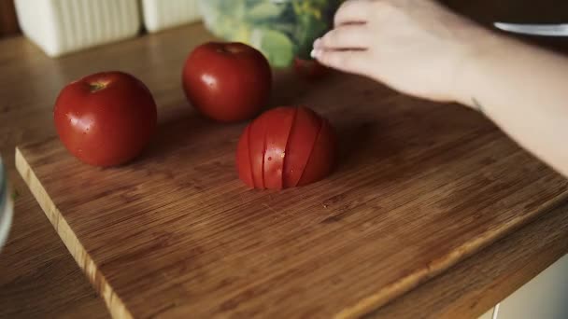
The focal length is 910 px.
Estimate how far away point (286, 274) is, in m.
0.588
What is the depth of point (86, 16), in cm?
86.9
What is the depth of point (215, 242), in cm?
61.3
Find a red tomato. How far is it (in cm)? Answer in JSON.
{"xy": [106, 117], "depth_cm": 65.4}
